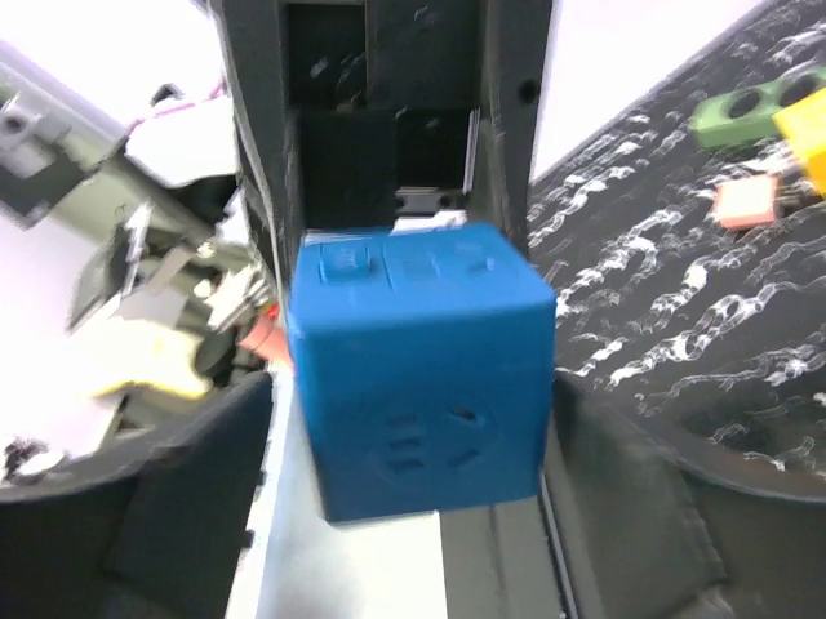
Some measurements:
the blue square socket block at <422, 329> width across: 2 in
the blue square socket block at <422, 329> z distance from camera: 4 in
